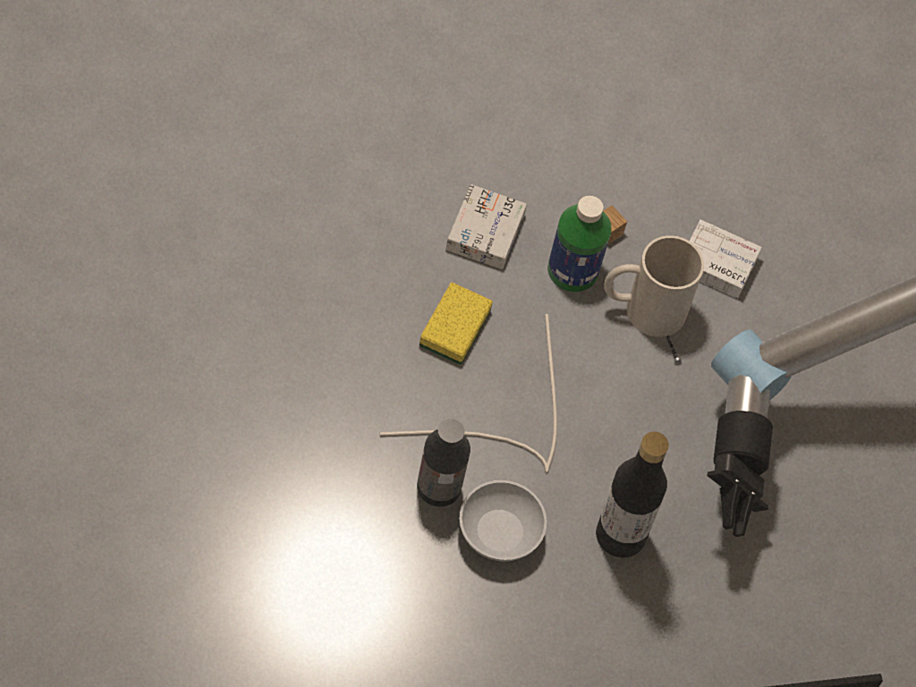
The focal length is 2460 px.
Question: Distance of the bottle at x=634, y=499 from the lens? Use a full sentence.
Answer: The camera's distance to the bottle at x=634, y=499 comes out to 9.0 ft.

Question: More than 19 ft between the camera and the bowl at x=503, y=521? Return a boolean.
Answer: false

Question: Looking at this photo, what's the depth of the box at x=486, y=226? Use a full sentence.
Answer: The depth of the box at x=486, y=226 is 9.9 ft.

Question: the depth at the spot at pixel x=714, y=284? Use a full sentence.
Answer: From the look of it, the spot at pixel x=714, y=284 is 10.0 ft from the camera.

